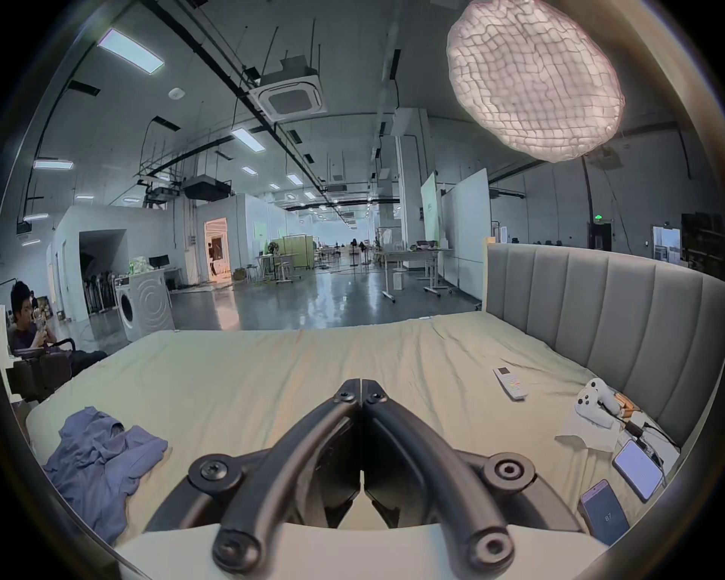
The spot at pixel column 307, row 260 and the spot at pixel column 466, row 311: which is further from the camera? spot at pixel column 307, row 260
How far is the spot at pixel column 184, row 249 from me, looking through this camera (m)? Digits only. 5.44
What's the camera's distance to the spot at pixel column 237, row 243 (m)? Digits only. 6.25
Distance of the spot at pixel column 184, row 249 relative to the spot at pixel column 299, row 219 (m)? Digits only. 4.20
Of the spot at pixel column 299, row 219 and the spot at pixel column 469, row 369, which sits deeper in the scene? spot at pixel column 299, row 219
From this vantage point, how far off is the spot at pixel column 216, row 149 (m)? Digits only. 4.72
